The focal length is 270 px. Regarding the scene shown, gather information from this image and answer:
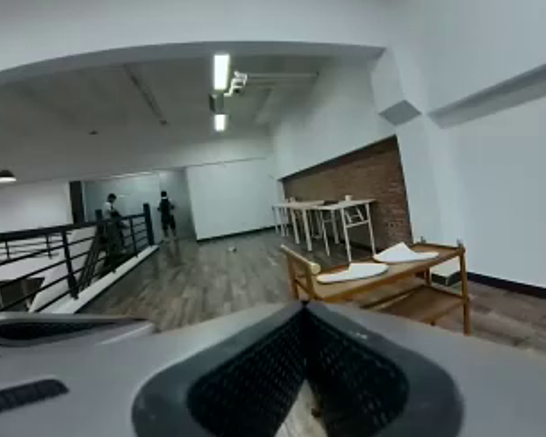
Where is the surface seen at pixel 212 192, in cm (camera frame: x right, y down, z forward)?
(-146.0, -59.9, 644.0)

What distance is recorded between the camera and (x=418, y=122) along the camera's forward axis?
1978mm

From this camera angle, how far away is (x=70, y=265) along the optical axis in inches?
118.19

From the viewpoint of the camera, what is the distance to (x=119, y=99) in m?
4.70

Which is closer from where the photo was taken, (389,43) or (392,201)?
(389,43)

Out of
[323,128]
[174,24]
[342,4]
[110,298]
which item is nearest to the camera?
[174,24]

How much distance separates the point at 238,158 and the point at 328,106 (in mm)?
3215

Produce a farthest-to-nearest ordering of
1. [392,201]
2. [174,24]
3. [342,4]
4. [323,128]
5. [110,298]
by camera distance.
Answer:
[323,128]
[110,298]
[392,201]
[342,4]
[174,24]

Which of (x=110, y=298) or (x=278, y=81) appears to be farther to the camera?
(x=278, y=81)

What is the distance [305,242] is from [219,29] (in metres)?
3.97

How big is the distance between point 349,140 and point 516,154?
2139 millimetres

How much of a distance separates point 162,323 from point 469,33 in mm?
3443

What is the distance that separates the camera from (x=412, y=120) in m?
2.03

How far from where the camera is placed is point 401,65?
185.1 centimetres

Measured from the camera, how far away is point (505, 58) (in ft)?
3.61

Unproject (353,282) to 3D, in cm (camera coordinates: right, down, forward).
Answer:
(28.3, 23.3, 94.4)

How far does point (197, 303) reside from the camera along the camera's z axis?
9.475 ft

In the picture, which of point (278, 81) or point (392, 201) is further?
point (278, 81)

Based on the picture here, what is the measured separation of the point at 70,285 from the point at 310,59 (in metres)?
4.59

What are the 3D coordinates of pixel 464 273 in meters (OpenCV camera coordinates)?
(0.799, 0.259, 0.990)

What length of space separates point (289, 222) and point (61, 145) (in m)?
5.59

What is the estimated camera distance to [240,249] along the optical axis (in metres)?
5.52

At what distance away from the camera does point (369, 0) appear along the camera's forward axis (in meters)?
1.83
